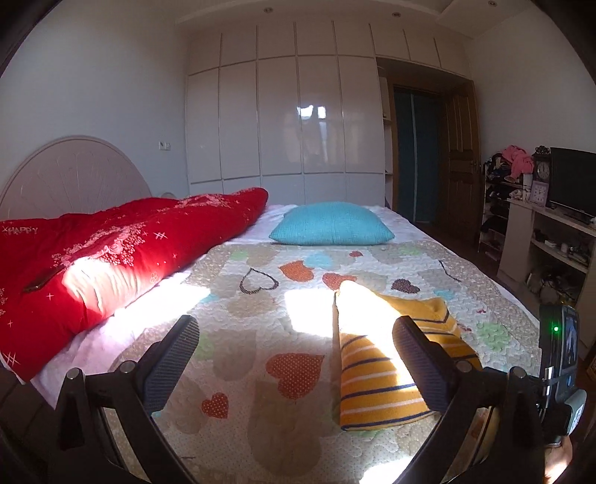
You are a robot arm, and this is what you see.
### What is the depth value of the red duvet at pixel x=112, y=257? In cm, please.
The depth is 44.7 cm.

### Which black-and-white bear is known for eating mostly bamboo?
The giant panda

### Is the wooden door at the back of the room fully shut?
No, it's open.

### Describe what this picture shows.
A gripper's two dark jaws reach over a bed with a heart-patterned quilt, bright bedding, a pillow and a folded striped cloth, in a sunlit bedroom with tall glossy cupboards and a television.

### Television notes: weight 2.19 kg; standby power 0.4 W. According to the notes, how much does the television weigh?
2.19 kg

